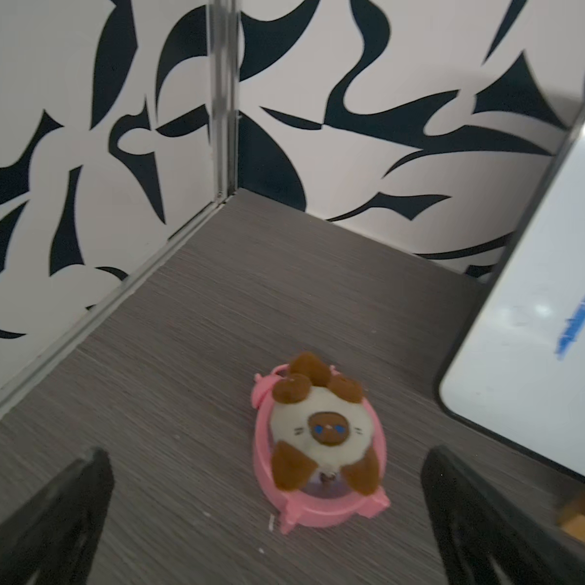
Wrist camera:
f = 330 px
(1) How far forward of the tool tip is the cream-and-brown plush cat at (321, 430), along the tool axis? Spell it out.
Solution: Ten centimetres.
(2) How far must I translate sideways so my jaws align with the pink dish at (311, 511)? Spell it out.
Solution: Right four centimetres.
(3) Estimate how much forward motion is left before the fingertips come level with the pink dish at (311, 511). Spell it out.
Solution: Seven centimetres.
(4) My fingers vs the cream-and-brown plush cat at (321, 430): how far apart, left to right? Spell it out.
Solution: Right four centimetres.
(5) Along the gripper frame's vertical axis, how far is the pink dish at (311, 511) from where the gripper points? Spell it out.
Solution: Down fifteen centimetres.
